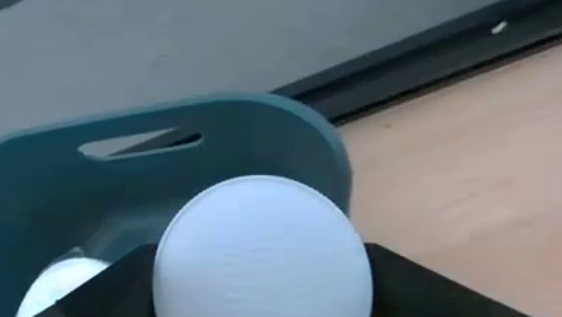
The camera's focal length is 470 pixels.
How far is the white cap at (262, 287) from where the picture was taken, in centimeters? The white cap at (262, 287) sits about 9.0 centimeters away.
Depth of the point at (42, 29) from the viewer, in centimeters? Its depth is about 135.2 centimeters.
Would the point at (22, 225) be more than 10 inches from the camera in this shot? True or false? False.
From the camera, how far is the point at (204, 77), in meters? 1.195 meters, roughly.
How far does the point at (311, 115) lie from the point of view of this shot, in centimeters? About 13.6 centimeters from the camera.
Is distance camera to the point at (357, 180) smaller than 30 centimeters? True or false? True.
